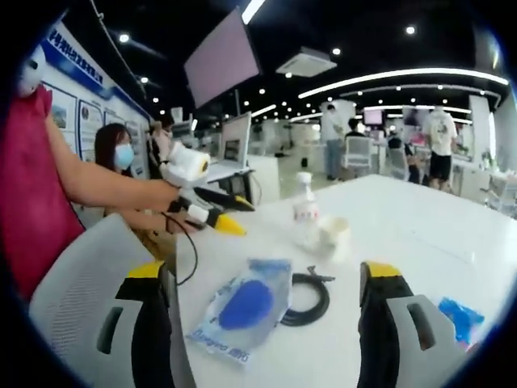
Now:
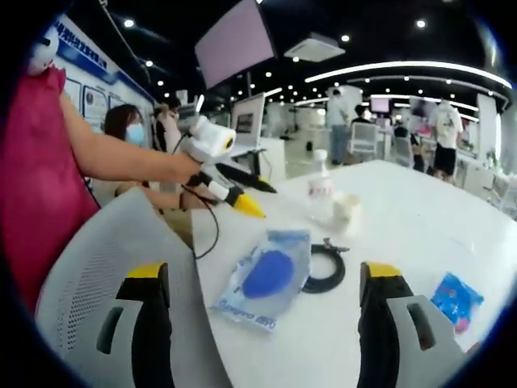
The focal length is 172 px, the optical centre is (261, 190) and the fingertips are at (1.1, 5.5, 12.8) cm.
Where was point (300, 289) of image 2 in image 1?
[277, 323]
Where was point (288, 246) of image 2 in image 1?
[269, 276]
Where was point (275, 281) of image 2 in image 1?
[253, 313]
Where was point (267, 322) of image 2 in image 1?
[240, 355]
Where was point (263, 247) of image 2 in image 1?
[244, 276]
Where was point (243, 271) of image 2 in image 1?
[221, 300]
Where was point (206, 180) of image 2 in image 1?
[185, 205]
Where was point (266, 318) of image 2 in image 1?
[240, 350]
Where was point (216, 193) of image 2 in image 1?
[196, 216]
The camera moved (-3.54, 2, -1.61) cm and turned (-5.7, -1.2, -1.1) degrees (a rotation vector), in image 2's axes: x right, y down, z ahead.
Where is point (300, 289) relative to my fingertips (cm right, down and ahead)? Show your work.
Same point in image 1: (277, 323)
Lens distortion: too large to triangulate
Estimated depth ≈ 21.6 cm
Right of the camera ≈ 5.6 cm
Down from the camera ≈ 14.5 cm
Offset = (right, down, depth) - fingertips = (5.6, 14.5, 21.6) - (1.1, 5.5, 12.8) = (4.5, 9.0, 8.8) cm
Is that point where the fingertips would close? no
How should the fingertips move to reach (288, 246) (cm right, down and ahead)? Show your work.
Same point in image 1: (269, 276)
Lens distortion: too large to triangulate
Estimated depth ≈ 31.5 cm
Right of the camera ≈ 5.2 cm
Down from the camera ≈ 10.8 cm
Offset = (right, down, depth) - fingertips = (5.2, 10.8, 31.5) - (1.1, 5.5, 12.8) = (4.1, 5.3, 18.7) cm
Is that point where the fingertips would close? no
